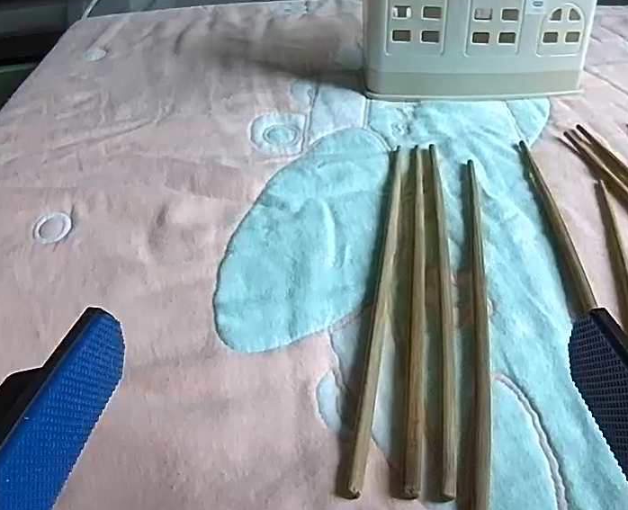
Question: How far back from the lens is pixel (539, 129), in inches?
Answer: 15.2 in

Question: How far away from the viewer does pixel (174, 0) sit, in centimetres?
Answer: 65.1 cm

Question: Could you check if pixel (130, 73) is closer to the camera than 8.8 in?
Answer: no

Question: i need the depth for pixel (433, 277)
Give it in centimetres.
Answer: 28.3 cm

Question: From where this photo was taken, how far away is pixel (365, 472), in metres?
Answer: 0.206 m

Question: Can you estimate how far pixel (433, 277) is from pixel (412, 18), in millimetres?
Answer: 207 mm

